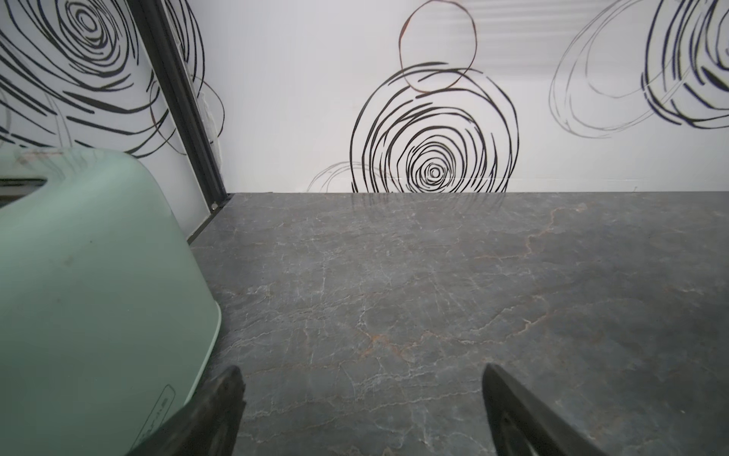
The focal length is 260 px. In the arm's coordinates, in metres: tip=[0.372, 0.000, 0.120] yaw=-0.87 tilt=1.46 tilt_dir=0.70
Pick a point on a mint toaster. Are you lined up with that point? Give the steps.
Mint toaster: pixel (98, 295)
Spot straight below the gripper: below the image
Gap right in the image ≈ -0.130 m
Gap up in the image ≈ 0.038 m
Image right, in the arm's axes = (cos(yaw), sin(yaw)) = (cos(-0.87), sin(-0.87)) = (0.645, -0.764)
Image up, in the arm's axes = (-sin(yaw), cos(yaw)) = (0.764, 0.645)
Move = gap right × image right + gap up × image up = -0.130 × (0.645, -0.764) + 0.038 × (0.764, 0.645) = (-0.055, 0.124) m
Target = tip + move = (0.372, 0.000) + (-0.055, 0.124) = (0.317, 0.124) m
Length of the move = √((-0.055)² + 0.124²) = 0.136 m
Lined up (within 0.02 m)? 0.136 ≥ 0.02, so no
